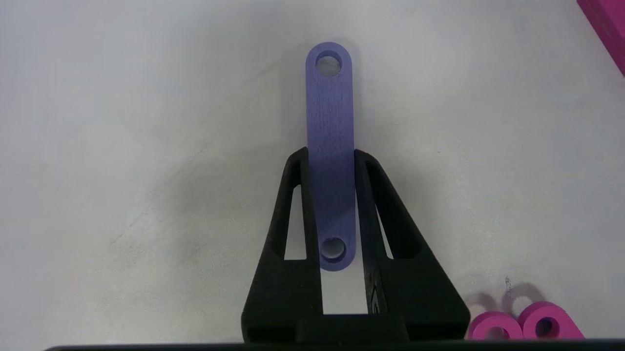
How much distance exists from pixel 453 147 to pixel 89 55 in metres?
0.157

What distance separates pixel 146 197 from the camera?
130 mm

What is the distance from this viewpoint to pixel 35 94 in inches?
5.11

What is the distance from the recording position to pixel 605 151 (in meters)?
0.133

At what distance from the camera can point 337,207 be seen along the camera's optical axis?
0.118 metres

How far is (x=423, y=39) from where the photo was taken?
0.431 feet

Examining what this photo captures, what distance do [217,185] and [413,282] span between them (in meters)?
0.088

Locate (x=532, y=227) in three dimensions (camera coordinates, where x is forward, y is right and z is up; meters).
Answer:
(0.132, 0.095, -0.023)

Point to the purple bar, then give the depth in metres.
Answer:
(330,146), 0.120 metres

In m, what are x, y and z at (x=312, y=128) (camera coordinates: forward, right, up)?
(0.123, 0.001, 0.017)

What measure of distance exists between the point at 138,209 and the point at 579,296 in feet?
0.622

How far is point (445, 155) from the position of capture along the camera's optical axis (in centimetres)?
13.2

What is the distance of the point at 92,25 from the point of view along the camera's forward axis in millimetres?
130

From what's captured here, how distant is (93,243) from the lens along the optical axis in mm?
130

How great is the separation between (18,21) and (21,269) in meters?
0.103
